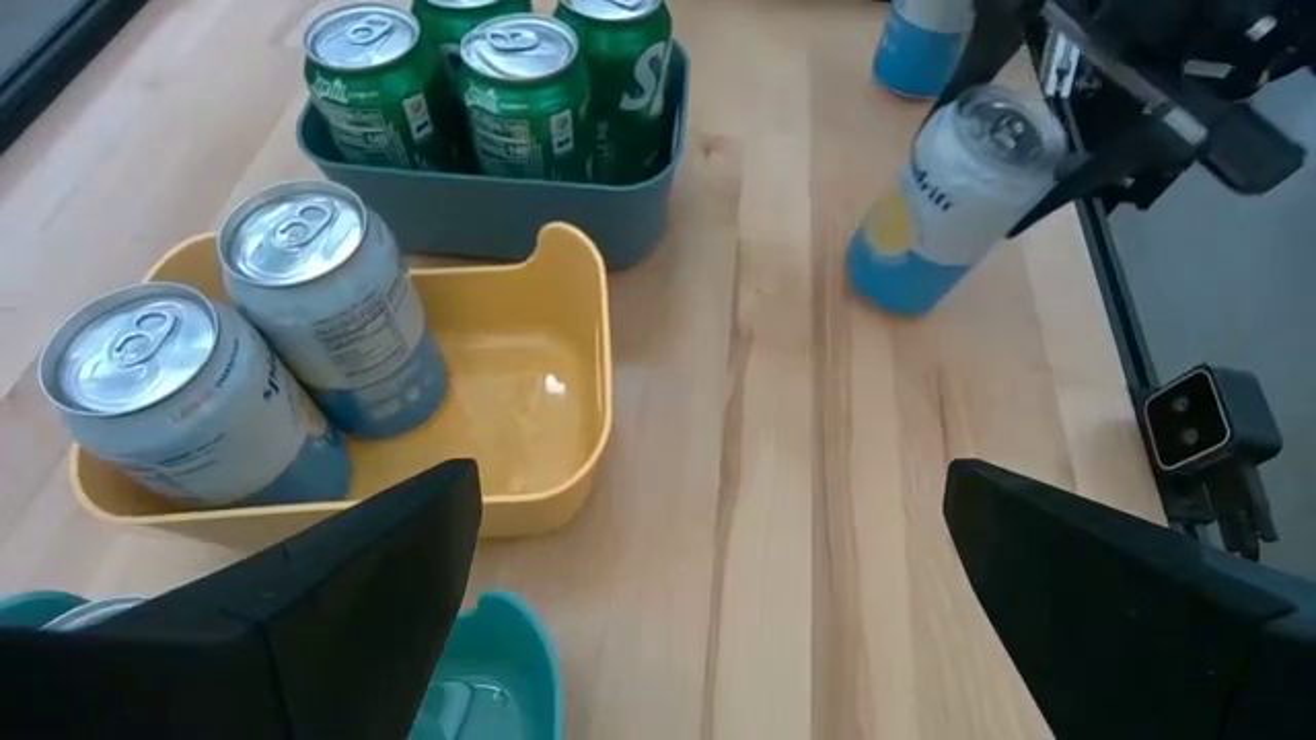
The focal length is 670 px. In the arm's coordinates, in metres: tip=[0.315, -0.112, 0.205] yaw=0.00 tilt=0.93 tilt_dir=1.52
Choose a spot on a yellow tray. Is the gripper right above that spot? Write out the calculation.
Yellow tray: pixel (519, 315)
Where the gripper would land: (654, 691)
Gap right in the image ≈ -0.077 m
Gap up in the image ≈ 0.184 m
Image right, in the arm's axes = (cos(yaw), sin(yaw)) = (cos(0.00), sin(0.00)) = (1.000, 0.000)
Image up, in the arm's axes = (-sin(yaw), cos(yaw)) = (0.000, 1.000)
Move = gap right × image right + gap up × image up = -0.077 × (1.000, 0.000) + 0.184 × (0.000, 1.000) = (-0.077, 0.184) m
Target = tip + move = (0.315, -0.112) + (-0.077, 0.184) = (0.238, 0.072) m
Length of the move = √((-0.077)² + 0.184²) = 0.199 m
Lined up (within 0.02 m)? 0.199 ≥ 0.02, so no
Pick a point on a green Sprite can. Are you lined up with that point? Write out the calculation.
Green Sprite can: pixel (367, 62)
Where the gripper would land: (654, 691)
Gap right in the image ≈ -0.144 m
Gap up in the image ≈ 0.248 m
Image right, in the arm's axes = (cos(yaw), sin(yaw)) = (cos(0.00), sin(0.00)) = (1.000, 0.000)
Image up, in the arm's axes = (-sin(yaw), cos(yaw)) = (0.000, 1.000)
Move = gap right × image right + gap up × image up = -0.144 × (1.000, 0.000) + 0.248 × (0.000, 1.000) = (-0.144, 0.248) m
Target = tip + move = (0.315, -0.112) + (-0.144, 0.248) = (0.171, 0.136) m
Length of the move = √((-0.144)² + 0.248²) = 0.287 m
Lined up (within 0.02 m)? 0.287 ≥ 0.02, so no
